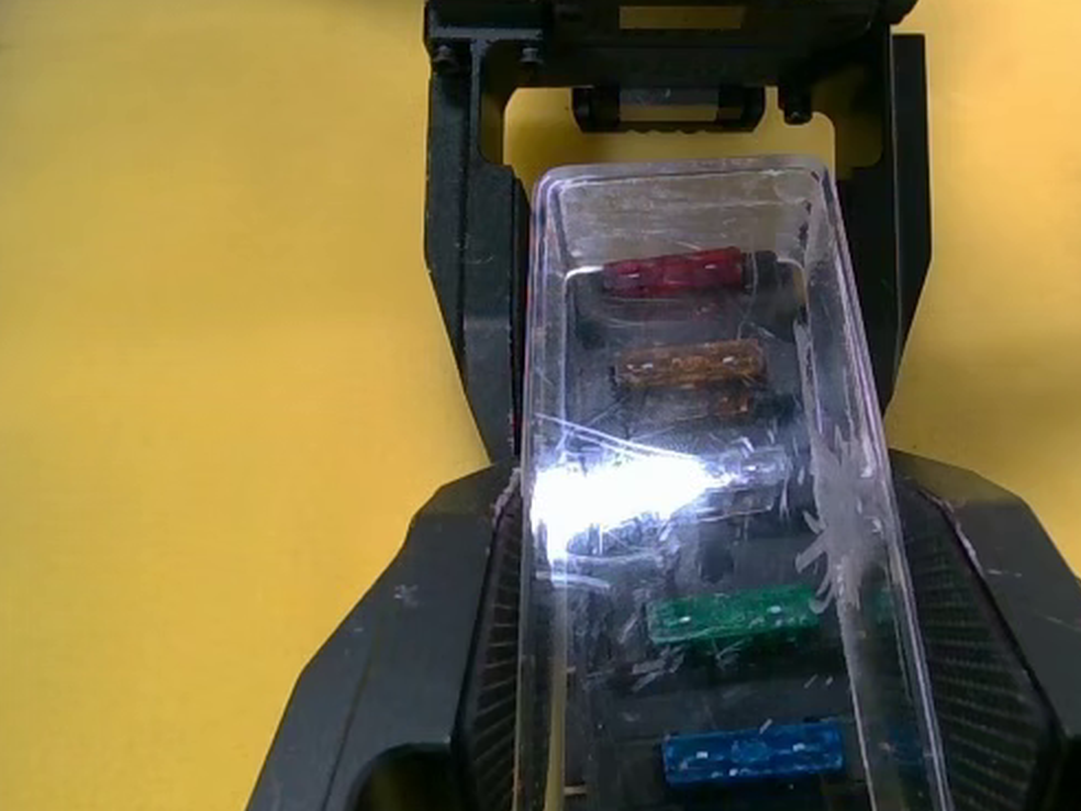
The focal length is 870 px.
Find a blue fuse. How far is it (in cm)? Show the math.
Pixel: (789, 750)
Opposite edges: (664, 763), (842, 746)
Span in pixels = sqrt((842 - 664)^2 + (763 - 746)^2) = 179 px
True span ≈ 1.7 cm
Distance = focal length * true span / span in pixels = 870 * 1.7 / 179 = 8.3 cm
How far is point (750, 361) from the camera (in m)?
0.106
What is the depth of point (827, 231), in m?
0.110
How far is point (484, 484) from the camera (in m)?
0.091
